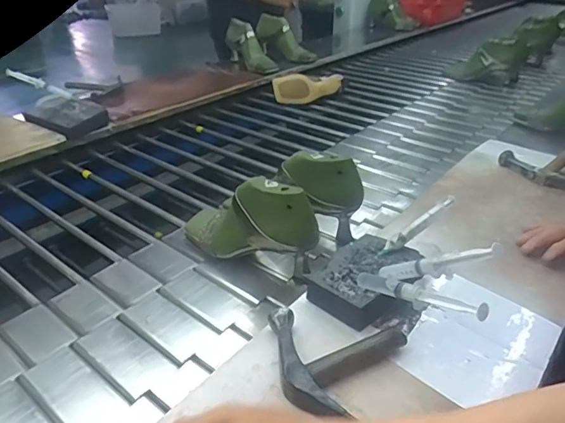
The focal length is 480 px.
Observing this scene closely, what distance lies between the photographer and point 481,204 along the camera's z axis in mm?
748

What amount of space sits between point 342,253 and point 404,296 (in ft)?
0.390

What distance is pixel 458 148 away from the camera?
107.0cm

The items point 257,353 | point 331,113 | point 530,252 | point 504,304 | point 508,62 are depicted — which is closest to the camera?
point 257,353

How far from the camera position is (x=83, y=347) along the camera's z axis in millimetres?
560

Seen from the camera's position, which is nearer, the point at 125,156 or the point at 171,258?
the point at 171,258

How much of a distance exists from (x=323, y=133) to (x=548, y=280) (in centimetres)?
68.7

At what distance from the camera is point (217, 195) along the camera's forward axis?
2.917 ft

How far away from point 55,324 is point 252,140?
0.659m

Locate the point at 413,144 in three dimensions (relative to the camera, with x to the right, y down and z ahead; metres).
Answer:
(0.302, -0.156, 1.100)

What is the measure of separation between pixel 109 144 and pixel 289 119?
45.3 cm

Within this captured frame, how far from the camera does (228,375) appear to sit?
464 millimetres

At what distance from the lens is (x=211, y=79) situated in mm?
1565

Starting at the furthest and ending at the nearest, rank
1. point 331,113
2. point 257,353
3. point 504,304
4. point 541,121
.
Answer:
point 331,113
point 541,121
point 504,304
point 257,353

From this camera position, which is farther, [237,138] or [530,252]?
[237,138]

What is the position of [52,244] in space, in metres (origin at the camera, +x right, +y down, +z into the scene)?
(-0.489, 0.071, 1.013)

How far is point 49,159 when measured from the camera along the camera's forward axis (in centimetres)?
100.4

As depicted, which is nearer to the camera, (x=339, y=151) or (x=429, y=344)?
(x=429, y=344)

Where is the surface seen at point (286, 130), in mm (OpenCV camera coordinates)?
(10, -203, 1190)

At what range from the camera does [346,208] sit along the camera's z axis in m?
0.708

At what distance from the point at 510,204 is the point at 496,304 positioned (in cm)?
26.2

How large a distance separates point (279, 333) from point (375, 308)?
0.115 metres

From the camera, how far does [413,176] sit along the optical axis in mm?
979
